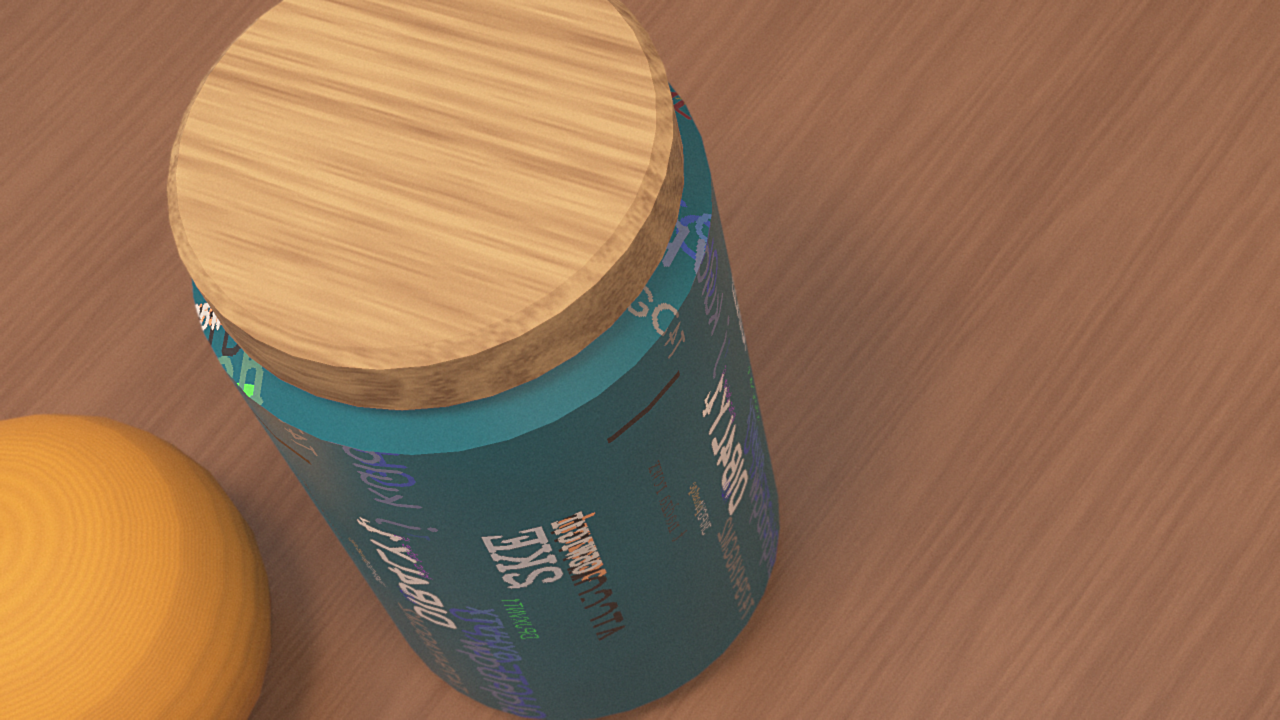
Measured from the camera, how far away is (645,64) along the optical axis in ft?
0.889

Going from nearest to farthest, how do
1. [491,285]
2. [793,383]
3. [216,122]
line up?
1. [491,285]
2. [216,122]
3. [793,383]

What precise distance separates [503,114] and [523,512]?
57 mm

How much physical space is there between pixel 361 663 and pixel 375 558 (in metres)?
0.071

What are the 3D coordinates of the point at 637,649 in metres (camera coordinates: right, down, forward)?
(0.000, 0.049, 0.338)

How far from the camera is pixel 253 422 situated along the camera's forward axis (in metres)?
0.408

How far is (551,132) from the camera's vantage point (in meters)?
0.268

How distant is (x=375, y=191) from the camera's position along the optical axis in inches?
10.52

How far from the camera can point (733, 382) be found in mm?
310

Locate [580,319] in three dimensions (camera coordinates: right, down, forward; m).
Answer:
(-0.008, -0.005, 0.260)

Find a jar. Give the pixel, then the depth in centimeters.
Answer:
(489,333), 25.4 centimeters

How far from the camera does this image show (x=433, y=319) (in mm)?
256

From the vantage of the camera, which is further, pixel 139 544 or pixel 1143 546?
pixel 1143 546

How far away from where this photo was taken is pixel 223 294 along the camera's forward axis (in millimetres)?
263

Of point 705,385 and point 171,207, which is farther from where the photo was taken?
point 705,385

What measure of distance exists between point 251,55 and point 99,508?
88 millimetres

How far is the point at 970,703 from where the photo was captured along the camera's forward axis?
35.6 cm

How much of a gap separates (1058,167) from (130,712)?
0.212 meters
